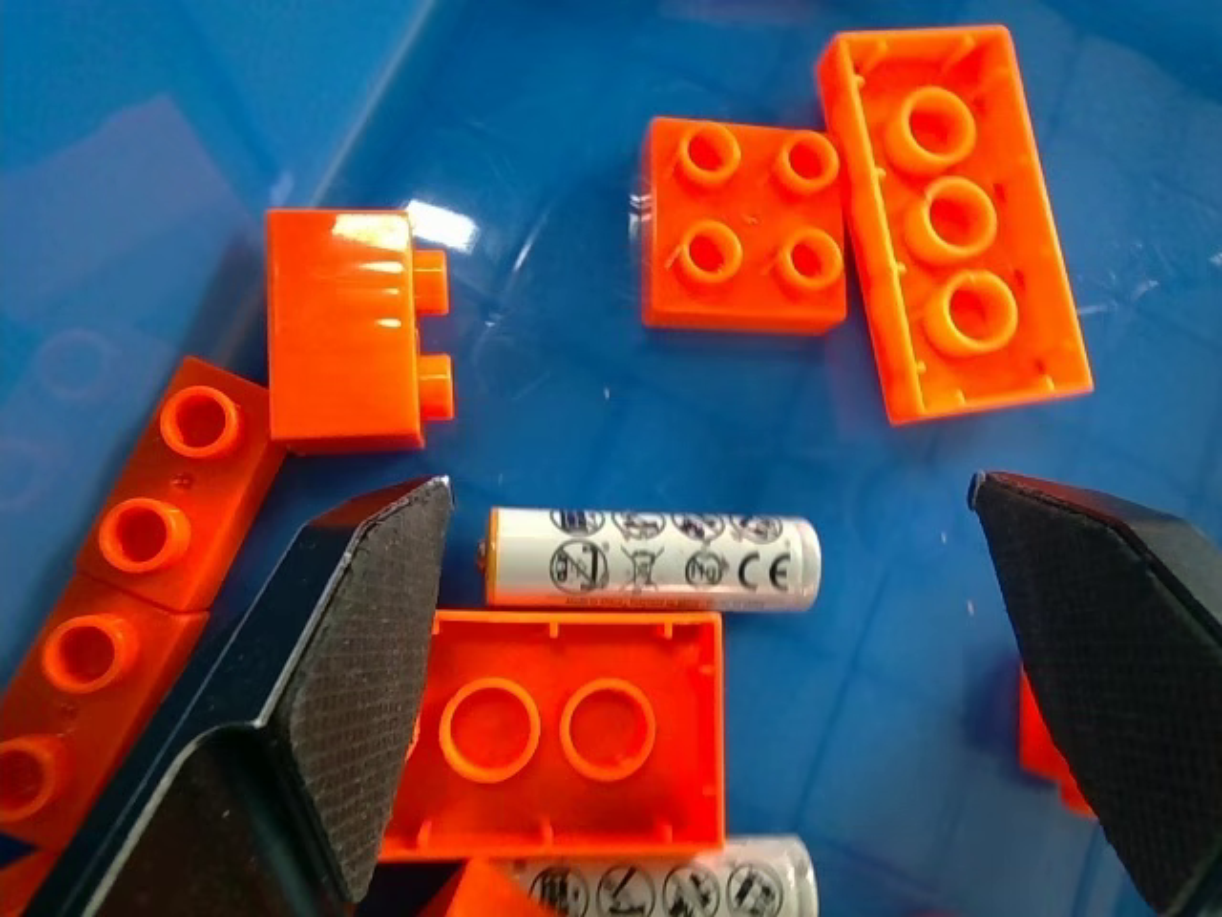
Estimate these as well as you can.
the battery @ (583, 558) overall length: 49 mm.
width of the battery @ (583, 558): 14 mm.
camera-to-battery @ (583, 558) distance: 104 mm.
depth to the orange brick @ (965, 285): 118 mm.
